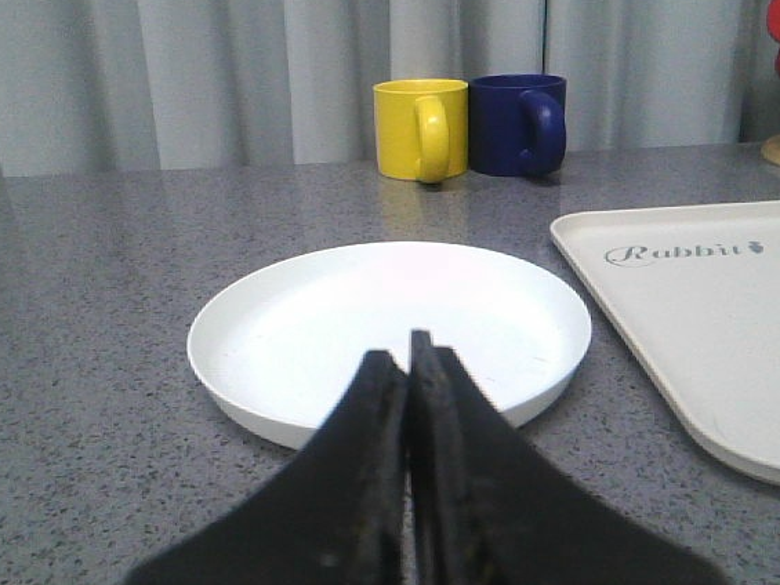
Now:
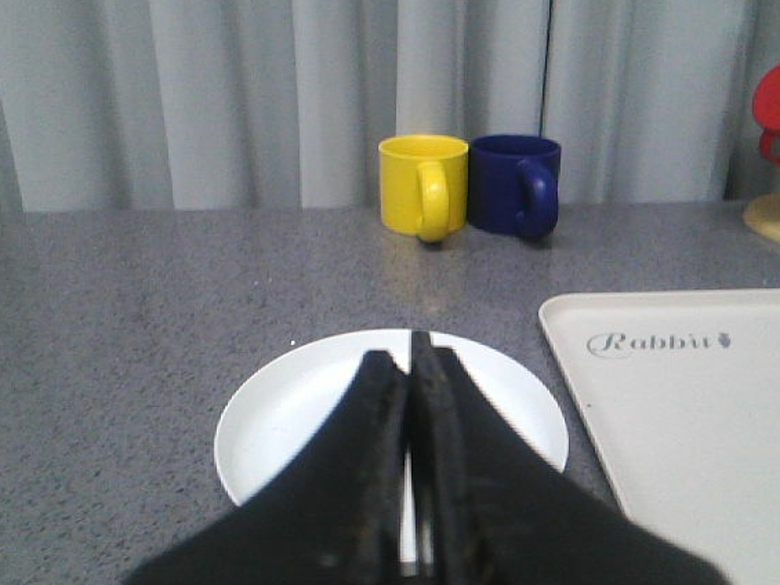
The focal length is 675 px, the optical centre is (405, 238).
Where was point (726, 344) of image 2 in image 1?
[758, 250]
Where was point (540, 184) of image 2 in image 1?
[546, 113]
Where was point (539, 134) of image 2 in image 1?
[541, 73]
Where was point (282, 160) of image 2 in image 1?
[272, 117]
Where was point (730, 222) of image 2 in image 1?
[749, 158]
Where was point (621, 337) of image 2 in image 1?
[642, 249]
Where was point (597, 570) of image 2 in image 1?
on the gripper
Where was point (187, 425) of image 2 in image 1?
[161, 338]
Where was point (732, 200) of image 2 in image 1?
[748, 142]
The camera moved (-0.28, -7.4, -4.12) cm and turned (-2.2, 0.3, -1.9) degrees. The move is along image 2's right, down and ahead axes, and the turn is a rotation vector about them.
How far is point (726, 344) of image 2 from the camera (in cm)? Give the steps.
Match in image 1: (758, 250)
Lens distortion: small
With the camera's turn undone = (758, 250) rotated by (2.2, -0.3, 1.9) degrees = (753, 236)
Disparity in y = 236 − 344 = -108 px
Pixels from centre = 236 − 238 = -2 px
Depth = (focal length × move down − pixels from centre × move ahead) / disparity = (675 × (-7.4) − (-2) × (-4.12)) / (-108) = (-4995 − 8.24) / (-108) = -5003.24 / (-108) = 46.3 cm
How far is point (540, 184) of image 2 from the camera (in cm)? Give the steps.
Match in image 1: (546, 113)
Lens distortion: small
With the camera's turn undone = (546, 113) rotated by (2.2, -0.3, 1.9) degrees = (548, 91)
Disparity in y = 91 − 184 = -93 px
Pixels from centre = 91 − 238 = -147 px
Depth = (focal length × move down − pixels from centre × move ahead) / disparity = (675 × (-7.4) − (-147) × (-4.12)) / (-93) = (-4995 − 605.64) / (-93) = -5600.64 / (-93) = 60.2 cm
